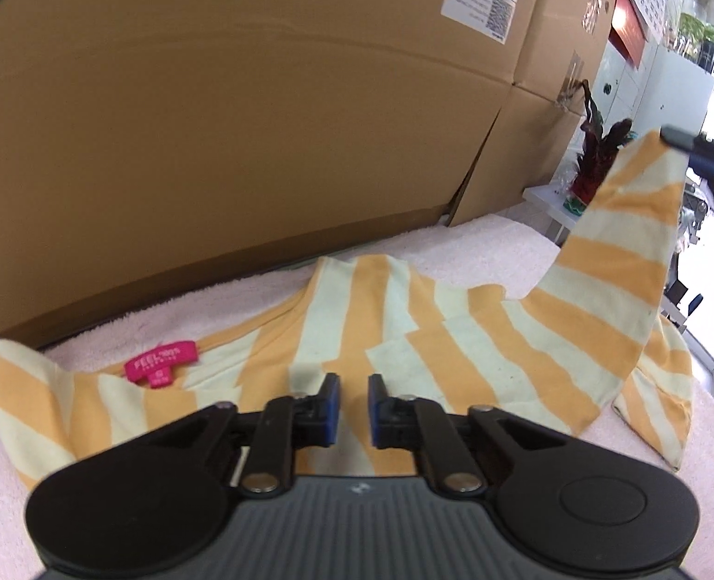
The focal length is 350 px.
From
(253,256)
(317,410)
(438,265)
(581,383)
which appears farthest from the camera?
(438,265)

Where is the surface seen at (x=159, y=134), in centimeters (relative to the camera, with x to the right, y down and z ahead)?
(-9.5, -7.5, 13.4)

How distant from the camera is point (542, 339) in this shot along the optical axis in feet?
0.674

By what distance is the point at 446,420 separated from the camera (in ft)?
0.294

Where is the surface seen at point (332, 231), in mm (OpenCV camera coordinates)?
(-19, -45, 265)

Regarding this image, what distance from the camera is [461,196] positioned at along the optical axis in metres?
0.330

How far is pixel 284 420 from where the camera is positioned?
0.286 feet

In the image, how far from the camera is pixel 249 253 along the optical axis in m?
0.230

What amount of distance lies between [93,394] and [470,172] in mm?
345

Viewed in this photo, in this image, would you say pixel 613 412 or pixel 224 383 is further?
pixel 613 412

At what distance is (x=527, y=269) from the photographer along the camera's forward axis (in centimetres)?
29.6

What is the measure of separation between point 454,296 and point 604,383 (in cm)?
12.4

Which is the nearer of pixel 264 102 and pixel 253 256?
pixel 264 102

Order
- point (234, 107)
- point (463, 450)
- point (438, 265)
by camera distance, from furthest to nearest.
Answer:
point (438, 265) → point (234, 107) → point (463, 450)

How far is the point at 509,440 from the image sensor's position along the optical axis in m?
0.073

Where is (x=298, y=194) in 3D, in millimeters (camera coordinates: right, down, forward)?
(-38, -62, 218)

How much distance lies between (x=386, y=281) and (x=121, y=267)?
0.170 metres

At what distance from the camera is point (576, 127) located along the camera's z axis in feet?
1.429

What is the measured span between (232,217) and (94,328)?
11.2 centimetres

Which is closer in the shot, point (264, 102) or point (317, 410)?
point (317, 410)

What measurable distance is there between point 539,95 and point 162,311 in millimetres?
395

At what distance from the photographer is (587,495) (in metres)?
0.047

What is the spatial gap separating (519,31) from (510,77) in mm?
46
